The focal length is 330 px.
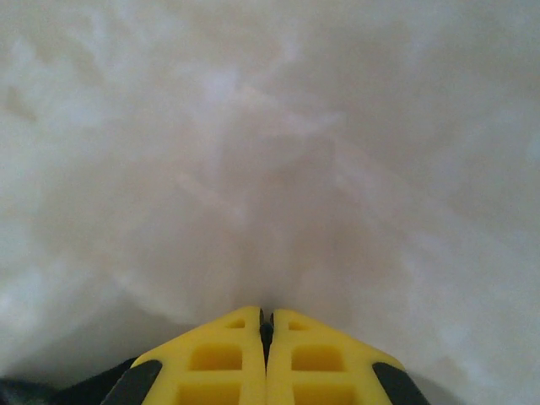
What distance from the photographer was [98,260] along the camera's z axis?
9.7 cm

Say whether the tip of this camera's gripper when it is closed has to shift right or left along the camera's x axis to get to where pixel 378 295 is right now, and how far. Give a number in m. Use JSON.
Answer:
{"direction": "right", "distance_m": 0.031}

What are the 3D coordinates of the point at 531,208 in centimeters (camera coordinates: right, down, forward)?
(7.2, 0.1, 8.9)

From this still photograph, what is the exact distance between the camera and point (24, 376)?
0.333ft

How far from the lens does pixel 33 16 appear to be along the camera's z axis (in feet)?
0.299

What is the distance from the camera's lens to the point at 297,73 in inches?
3.49

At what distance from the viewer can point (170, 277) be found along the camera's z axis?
0.315 ft

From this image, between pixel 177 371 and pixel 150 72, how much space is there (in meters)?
0.075

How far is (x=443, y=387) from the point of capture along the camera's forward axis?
0.311 ft

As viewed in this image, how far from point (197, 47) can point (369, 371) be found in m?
0.087

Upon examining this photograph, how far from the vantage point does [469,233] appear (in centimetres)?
9.0

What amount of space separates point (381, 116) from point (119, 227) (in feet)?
0.261

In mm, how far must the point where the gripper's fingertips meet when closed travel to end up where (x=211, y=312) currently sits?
17

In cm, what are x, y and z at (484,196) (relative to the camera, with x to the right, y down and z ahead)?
(6.0, -0.2, 8.9)

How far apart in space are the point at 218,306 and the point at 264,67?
0.224ft

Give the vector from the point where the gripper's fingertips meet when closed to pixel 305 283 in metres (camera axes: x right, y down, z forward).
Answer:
(0.011, -0.012, 0.000)

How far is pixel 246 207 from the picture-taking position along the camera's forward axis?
9.3cm

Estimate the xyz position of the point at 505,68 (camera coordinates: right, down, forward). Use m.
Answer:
(0.063, -0.036, 0.086)

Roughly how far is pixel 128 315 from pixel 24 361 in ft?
0.122

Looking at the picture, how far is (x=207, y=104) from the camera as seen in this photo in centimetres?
9.1
